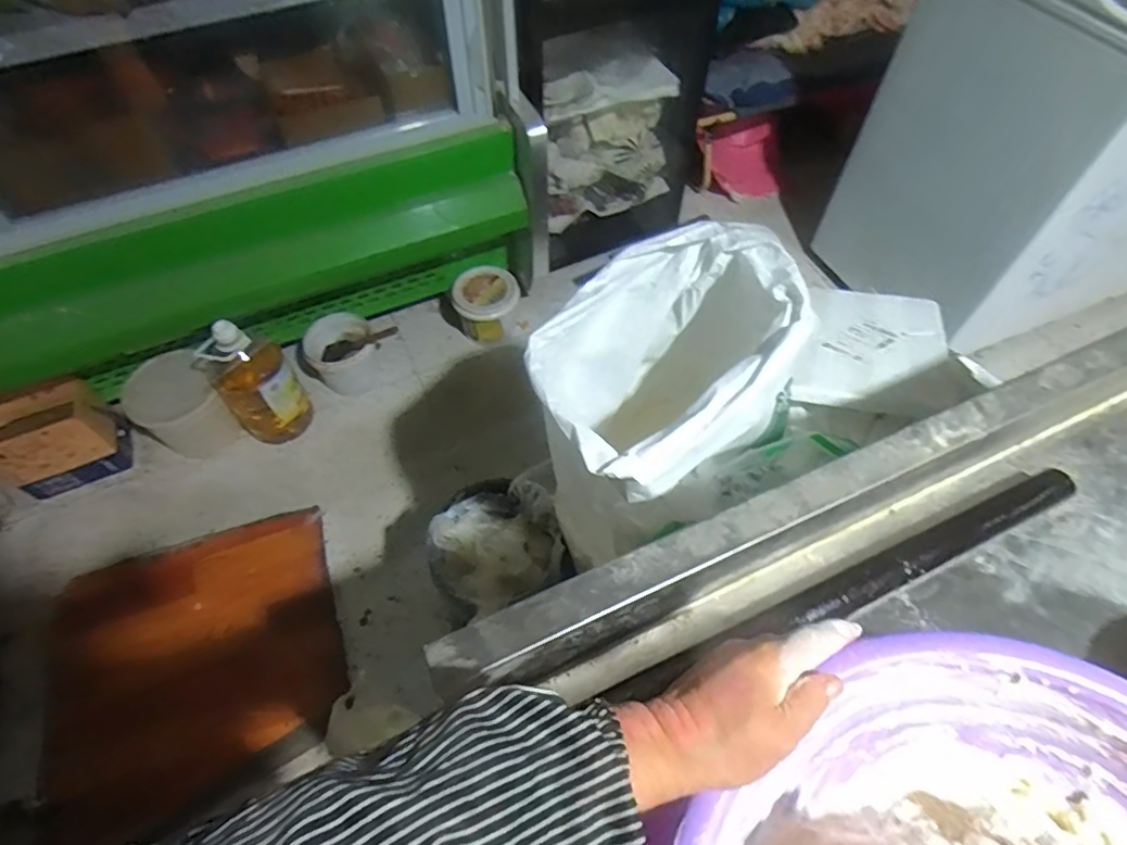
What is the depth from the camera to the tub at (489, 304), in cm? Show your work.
Opposite edges: (485, 265), (485, 343)
True span across the view ≈ 20.6 cm
Span in pixels = 343 - 265 = 78 px
Focal length ≈ 620 px
Distance from the camera = focal length · true span / span in pixels = 620 · 20.6 / 78 = 163.7 cm
